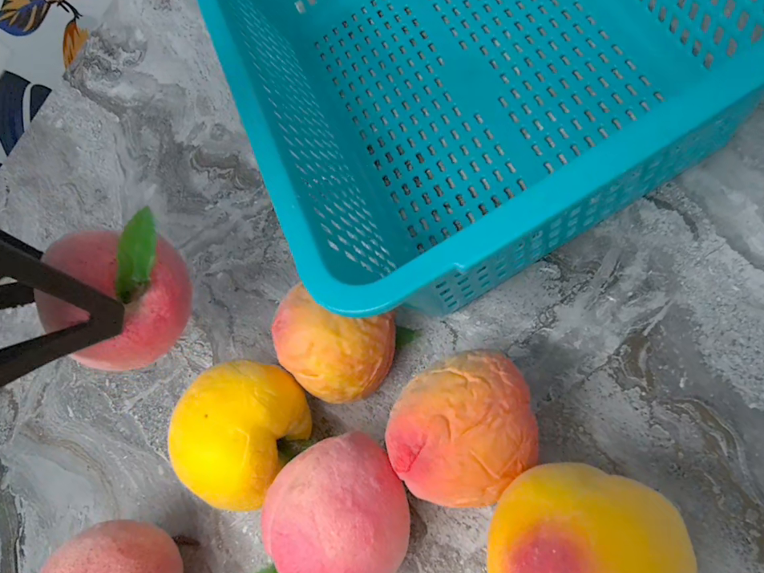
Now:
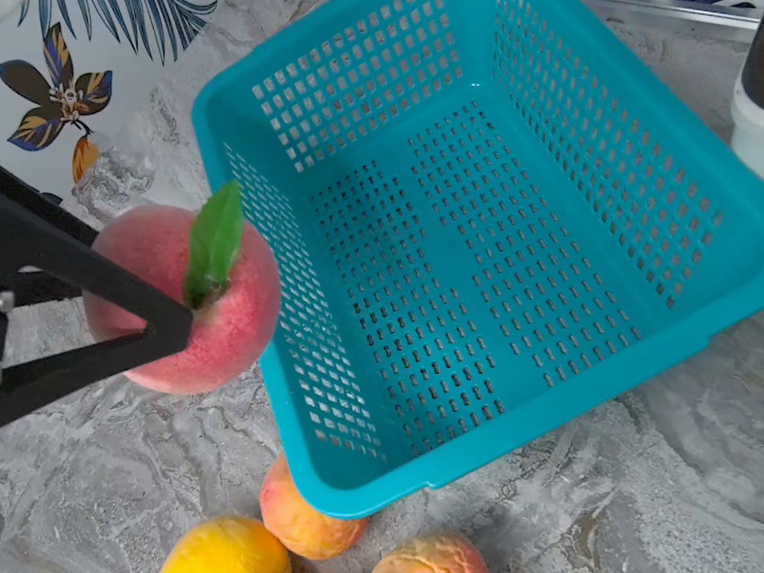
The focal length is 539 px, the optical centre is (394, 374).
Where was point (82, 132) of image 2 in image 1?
[70, 16]
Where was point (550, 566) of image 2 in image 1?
[596, 391]
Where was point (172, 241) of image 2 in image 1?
moved
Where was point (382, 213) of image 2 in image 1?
[393, 46]
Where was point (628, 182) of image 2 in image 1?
out of view
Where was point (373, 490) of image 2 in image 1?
[393, 281]
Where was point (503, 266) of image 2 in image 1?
[532, 81]
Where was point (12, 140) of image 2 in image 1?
out of view
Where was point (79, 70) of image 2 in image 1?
out of view
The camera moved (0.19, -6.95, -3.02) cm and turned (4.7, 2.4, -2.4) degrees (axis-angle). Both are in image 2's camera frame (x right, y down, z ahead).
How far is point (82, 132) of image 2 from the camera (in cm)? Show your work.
Match in image 1: (70, 16)
Lens distortion: small, but non-square pixels can throw off triangulation
Depth by eye ~ 64.8 cm
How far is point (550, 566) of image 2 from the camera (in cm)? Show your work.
Match in image 1: (596, 391)
Lens distortion: small, but non-square pixels can throw off triangulation
Depth by eye ~ 31.7 cm
